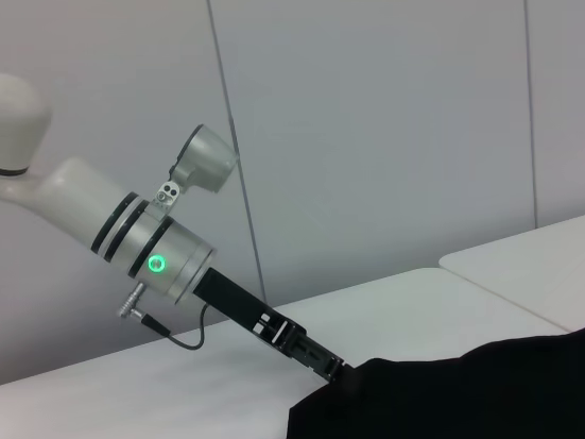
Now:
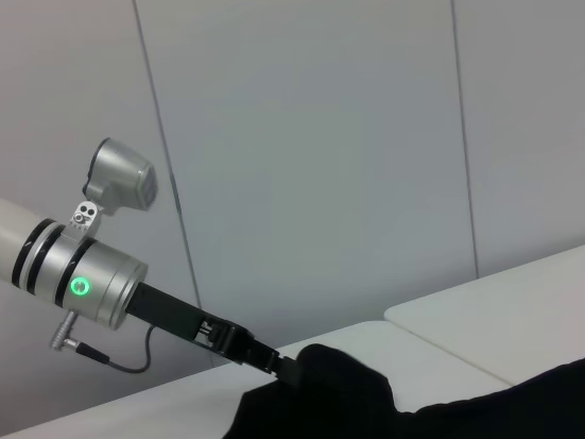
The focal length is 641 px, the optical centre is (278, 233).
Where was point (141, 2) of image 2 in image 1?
out of view
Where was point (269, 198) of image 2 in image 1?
[325, 144]
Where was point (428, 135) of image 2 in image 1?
[490, 79]
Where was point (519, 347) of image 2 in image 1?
[579, 294]
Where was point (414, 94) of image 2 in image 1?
[477, 36]
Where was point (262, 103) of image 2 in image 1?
[321, 47]
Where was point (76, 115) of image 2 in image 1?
[138, 60]
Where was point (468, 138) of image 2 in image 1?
[533, 83]
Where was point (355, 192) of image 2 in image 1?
[412, 139]
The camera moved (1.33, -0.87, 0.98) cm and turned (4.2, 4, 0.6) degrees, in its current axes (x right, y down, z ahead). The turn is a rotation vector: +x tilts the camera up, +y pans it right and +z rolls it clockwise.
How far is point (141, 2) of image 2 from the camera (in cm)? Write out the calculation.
Match in image 1: out of view, so can't triangulate
Estimated depth ~ 70.3 cm
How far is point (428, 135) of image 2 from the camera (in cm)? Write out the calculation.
Match in image 1: (490, 79)
Lens distortion: small
With the camera's turn undone = (490, 79) rotated by (-4.2, -4, -0.6) degrees = (437, 129)
Parallax in x = 437 - 428 = 9 px, too small to triangulate
Estimated depth ~ 83.6 cm
